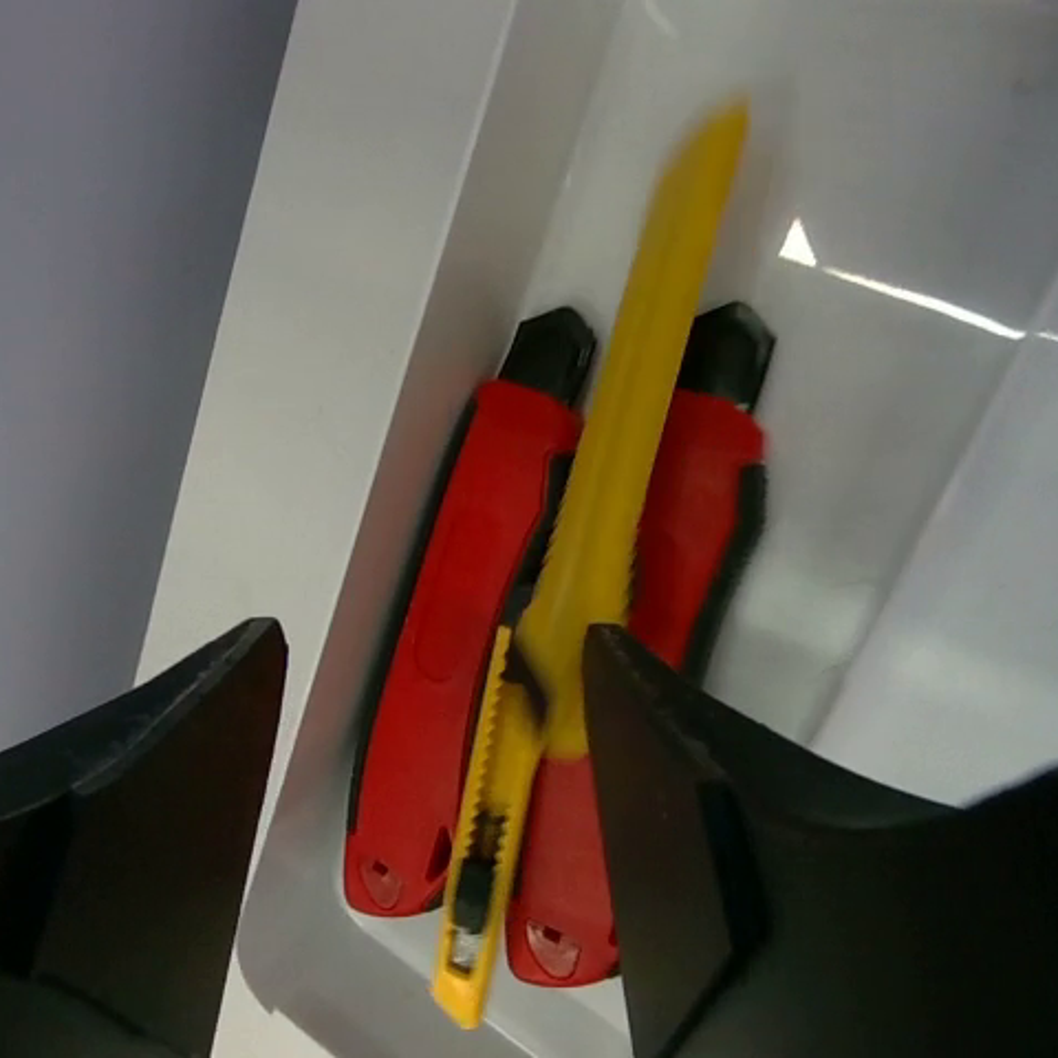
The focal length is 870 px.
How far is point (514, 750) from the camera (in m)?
0.20
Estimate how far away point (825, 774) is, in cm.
8.1
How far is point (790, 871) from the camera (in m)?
0.06
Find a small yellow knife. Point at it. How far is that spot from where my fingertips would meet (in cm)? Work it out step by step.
Where the fingertips would meet: at (429, 641), depth ~ 14.9 cm
Small yellow knife: at (530, 710), depth ~ 19.0 cm
Forward = object depth - fingertip depth = 19.0 - 14.9 = 4.1 cm
Right of the fingertips ~ 2.1 cm
Down from the fingertips ~ 2.0 cm
Straight-line distance = sqrt(forward**2 + right**2 + down**2) = sqrt(4.1**2 + 2.1**2 + 2.0**2) = 5.0 cm
